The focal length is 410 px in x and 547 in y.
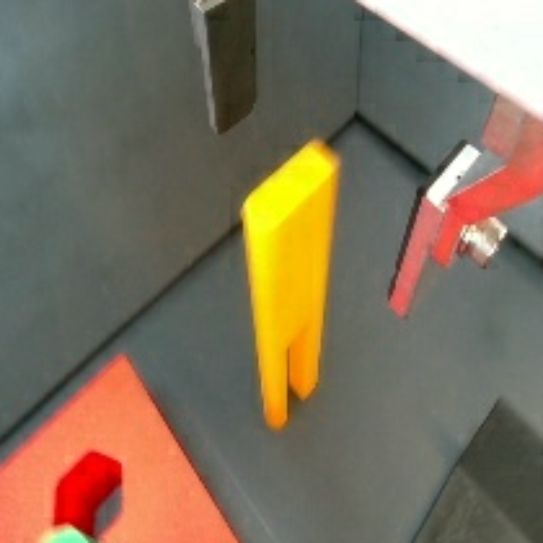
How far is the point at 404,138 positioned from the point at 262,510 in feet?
0.863

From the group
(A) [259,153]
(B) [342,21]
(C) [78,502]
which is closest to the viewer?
(C) [78,502]

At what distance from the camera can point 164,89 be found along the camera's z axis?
0.972 ft

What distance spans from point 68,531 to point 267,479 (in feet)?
0.535

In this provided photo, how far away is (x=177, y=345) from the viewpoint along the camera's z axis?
0.961 feet

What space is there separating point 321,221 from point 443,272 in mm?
189

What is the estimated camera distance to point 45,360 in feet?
0.881

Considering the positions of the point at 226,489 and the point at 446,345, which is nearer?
the point at 226,489

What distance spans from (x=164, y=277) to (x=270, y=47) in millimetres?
167

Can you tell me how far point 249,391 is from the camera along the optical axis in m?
0.276

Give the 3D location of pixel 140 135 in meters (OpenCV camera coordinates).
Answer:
(-0.093, -0.073, 0.290)

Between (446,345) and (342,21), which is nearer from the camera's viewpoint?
(446,345)

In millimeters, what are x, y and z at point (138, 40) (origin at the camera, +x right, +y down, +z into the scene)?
(-93, -122, 286)

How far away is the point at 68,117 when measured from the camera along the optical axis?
0.268 m

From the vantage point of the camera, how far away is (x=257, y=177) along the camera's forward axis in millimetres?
337

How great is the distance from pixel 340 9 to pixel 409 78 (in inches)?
3.16

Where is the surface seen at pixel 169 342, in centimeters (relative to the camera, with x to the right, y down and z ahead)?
(-7.3, 3.8, 29.4)

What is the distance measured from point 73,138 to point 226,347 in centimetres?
14.7

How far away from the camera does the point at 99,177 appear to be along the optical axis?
0.915 ft

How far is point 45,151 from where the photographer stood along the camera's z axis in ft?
0.860

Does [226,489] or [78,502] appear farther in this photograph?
[226,489]

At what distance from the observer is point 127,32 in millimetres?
282

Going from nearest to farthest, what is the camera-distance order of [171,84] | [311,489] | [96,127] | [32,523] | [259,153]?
[32,523]
[311,489]
[96,127]
[171,84]
[259,153]
